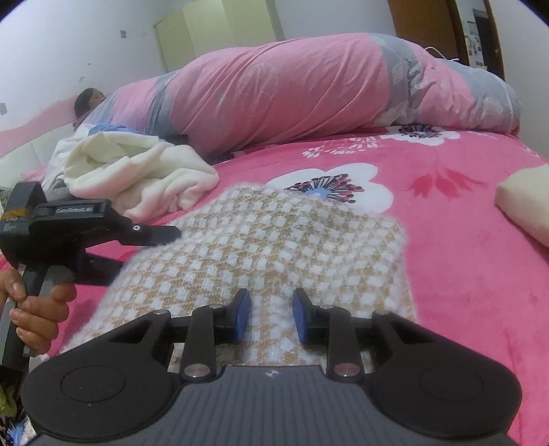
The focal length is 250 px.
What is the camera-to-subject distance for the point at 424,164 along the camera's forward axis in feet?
1.36

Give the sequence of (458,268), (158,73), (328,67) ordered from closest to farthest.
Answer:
(458,268) → (328,67) → (158,73)

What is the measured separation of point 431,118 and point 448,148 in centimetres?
17.5

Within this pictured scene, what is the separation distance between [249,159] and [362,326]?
592 millimetres

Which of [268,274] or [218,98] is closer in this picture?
[268,274]

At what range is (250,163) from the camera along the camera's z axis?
595mm

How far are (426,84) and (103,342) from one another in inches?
30.90

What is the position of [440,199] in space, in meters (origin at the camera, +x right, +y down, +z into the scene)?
(0.238, -0.056, 0.317)

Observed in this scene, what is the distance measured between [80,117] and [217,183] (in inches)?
48.16

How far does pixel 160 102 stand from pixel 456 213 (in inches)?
28.35

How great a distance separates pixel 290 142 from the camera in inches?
25.70

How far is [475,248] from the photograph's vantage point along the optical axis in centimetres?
22.6

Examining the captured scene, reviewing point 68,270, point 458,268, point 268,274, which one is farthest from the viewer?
point 458,268

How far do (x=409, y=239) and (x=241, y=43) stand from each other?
6.931 feet

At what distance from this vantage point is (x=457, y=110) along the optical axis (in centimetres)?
52.1

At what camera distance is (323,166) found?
488 millimetres

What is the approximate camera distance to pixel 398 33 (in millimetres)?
1253

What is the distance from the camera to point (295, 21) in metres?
1.54

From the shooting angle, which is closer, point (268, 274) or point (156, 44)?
point (268, 274)

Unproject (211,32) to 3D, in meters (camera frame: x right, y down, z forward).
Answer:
(-0.537, -1.697, 1.558)

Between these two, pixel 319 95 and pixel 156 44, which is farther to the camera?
pixel 156 44

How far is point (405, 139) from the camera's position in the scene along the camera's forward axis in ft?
1.75

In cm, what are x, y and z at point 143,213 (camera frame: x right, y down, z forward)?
(-25.8, -4.8, 44.9)
